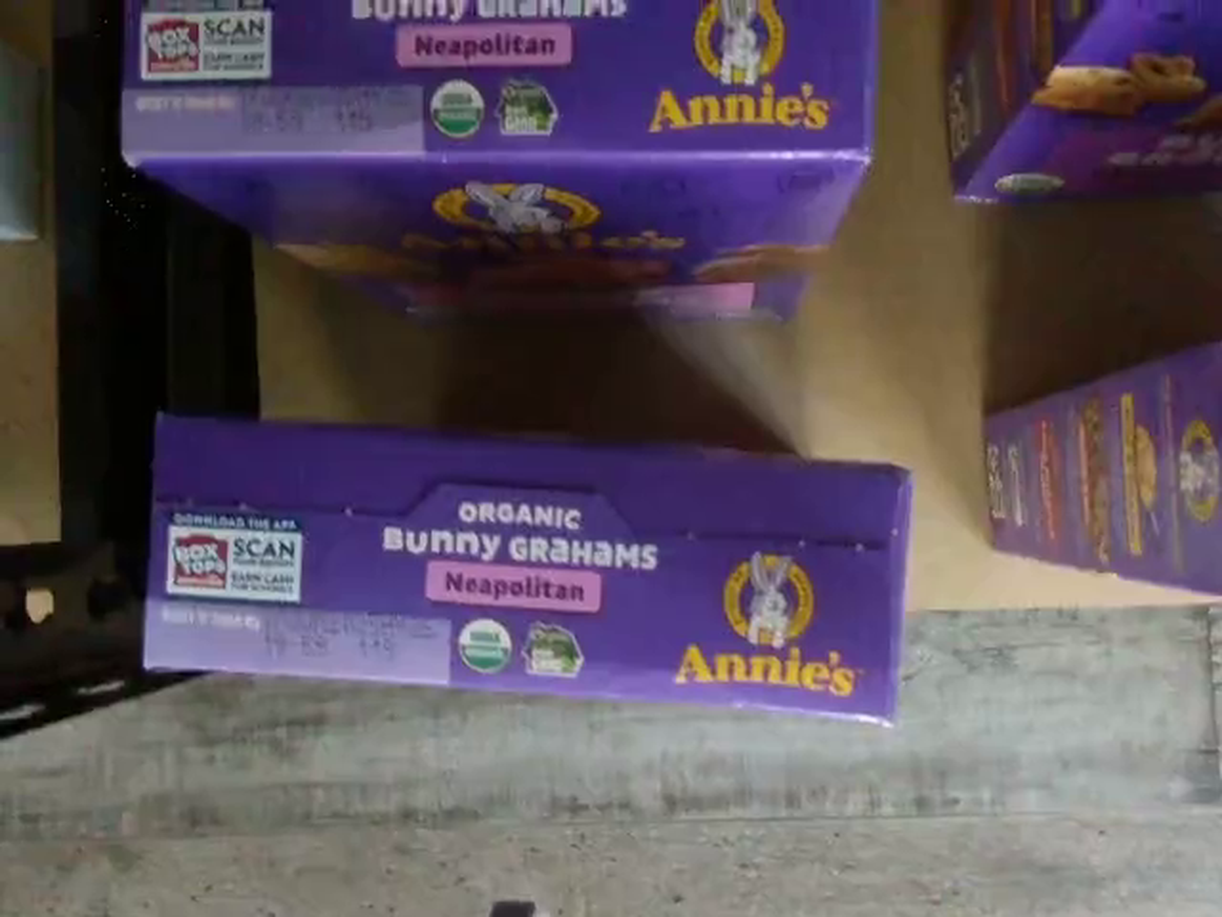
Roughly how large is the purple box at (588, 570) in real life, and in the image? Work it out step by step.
Real span ≈ 13.4 cm
Opposite edges: (153, 539), (901, 593)
Span in pixels = √((901 - 153)² + (593 - 539)²) = 750 px
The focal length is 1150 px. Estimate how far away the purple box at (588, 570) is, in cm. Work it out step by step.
Distance from the camera = focal length × real span / span in pixels = 1150 × 13.4 / 750 = 20.5 cm
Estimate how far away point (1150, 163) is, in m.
0.346
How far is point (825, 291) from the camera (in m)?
0.402
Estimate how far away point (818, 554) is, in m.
0.201
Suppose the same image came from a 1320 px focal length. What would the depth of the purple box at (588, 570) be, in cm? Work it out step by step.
Distance from the camera = focal length × real span / span in pixels = 1320 × 13.4 / 750 = 23.6 cm
